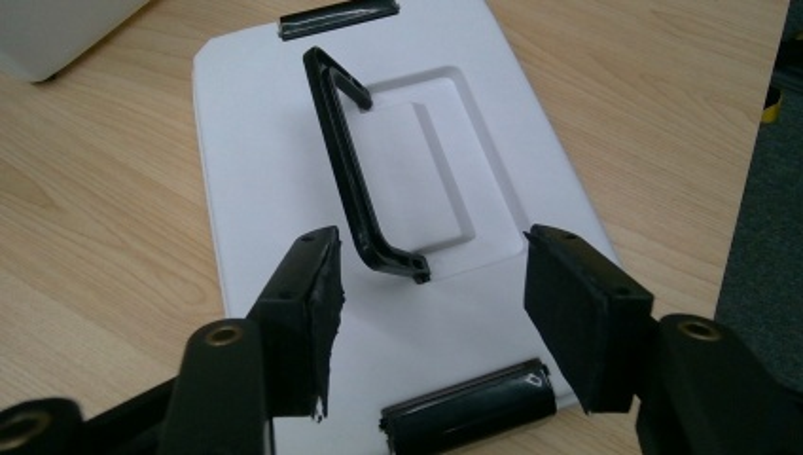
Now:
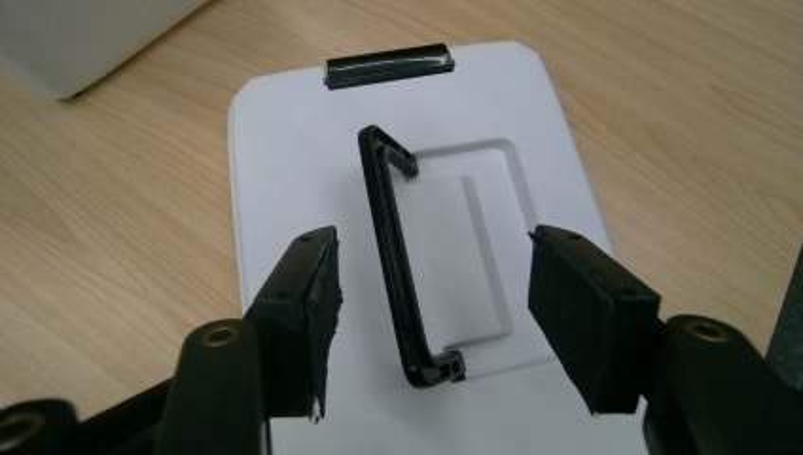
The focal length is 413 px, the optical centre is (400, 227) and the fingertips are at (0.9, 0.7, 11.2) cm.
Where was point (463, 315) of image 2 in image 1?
[422, 221]
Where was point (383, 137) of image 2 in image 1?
[327, 60]
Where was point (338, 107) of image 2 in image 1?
[291, 54]
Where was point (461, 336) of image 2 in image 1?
[423, 241]
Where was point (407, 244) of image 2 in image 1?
[362, 166]
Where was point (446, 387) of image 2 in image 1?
[412, 287]
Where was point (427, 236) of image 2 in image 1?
[383, 157]
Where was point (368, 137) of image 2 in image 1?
[313, 59]
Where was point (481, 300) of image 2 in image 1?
[441, 208]
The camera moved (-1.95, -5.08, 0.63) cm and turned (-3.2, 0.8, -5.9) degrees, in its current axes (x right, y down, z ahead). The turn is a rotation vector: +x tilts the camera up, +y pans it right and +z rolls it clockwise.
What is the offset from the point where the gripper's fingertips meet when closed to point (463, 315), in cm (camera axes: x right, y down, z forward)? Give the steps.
Match in image 1: (422, 221)
Lens distortion: small
Without the rotation = (422, 221) rotated by (3.2, -0.8, 5.9) degrees = (418, 200)
Parallax in y = 200 - 315 = -115 px
Pixels from centre = 200 - 227 = -27 px
Depth = (focal length * move down - pixels from centre * move ahead) / parallax = (413 * (-5.08) - (-27) * 0.63) / (-115) = (-2098.04 - (-17.01)) / (-115) = -2081.03 / (-115) = 18.1 cm
Right of the camera = (x - centre x) * depth / focal length = (463 - 400) * 18.1 / 413 = 2.8 cm
Down from the camera = (y - centre y) * depth / focal length = (315 - 227) * 18.1 / 413 = 3.9 cm
From the fingertips = (right, down, depth) - fingertips = (2.8, 3.9, 18.1) - (0.9, 0.7, 11.2) = (1.9, 3.2, 6.9) cm
Is that point where the fingertips would close? no
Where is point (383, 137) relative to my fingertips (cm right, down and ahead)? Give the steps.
Match in image 1: (327, 60)
Lens distortion: small
Without the rotation = (327, 60) rotated by (3.2, -0.8, 5.9) degrees = (338, 25)
Parallax in y = 25 - 137 = -112 px
Pixels from centre = 25 - 227 = -202 px
Depth = (focal length * move down - pixels from centre * move ahead) / parallax = (413 * (-5.08) - (-202) * 0.63) / (-112) = (-2098.04 - (-127.26)) / (-112) = -1970.78 / (-112) = 17.6 cm
Right of the camera = (x - centre x) * depth / focal length = (383 - 400) * 17.6 / 413 = -0.7 cm
Down from the camera = (y - centre y) * depth / focal length = (137 - 227) * 17.6 / 413 = -3.8 cm
From the fingertips = (right, down, depth) - fingertips = (-0.7, -3.8, 17.6) - (0.9, 0.7, 11.2) = (-1.6, -4.5, 6.4) cm
Is that point where the fingertips would close? no
